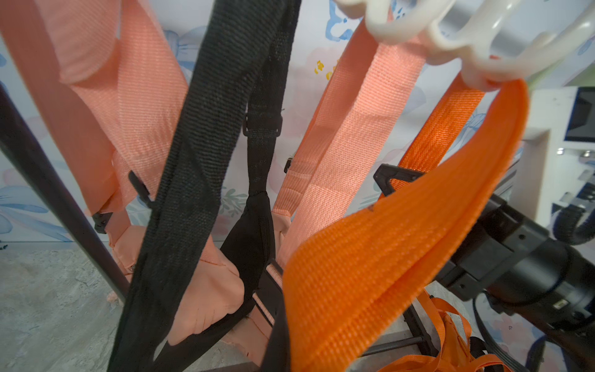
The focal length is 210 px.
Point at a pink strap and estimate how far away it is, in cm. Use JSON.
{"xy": [352, 152], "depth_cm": 14.8}
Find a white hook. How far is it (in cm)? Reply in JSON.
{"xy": [420, 16], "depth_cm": 8.9}
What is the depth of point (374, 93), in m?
0.123
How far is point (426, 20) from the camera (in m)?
0.090
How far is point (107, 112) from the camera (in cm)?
10.4
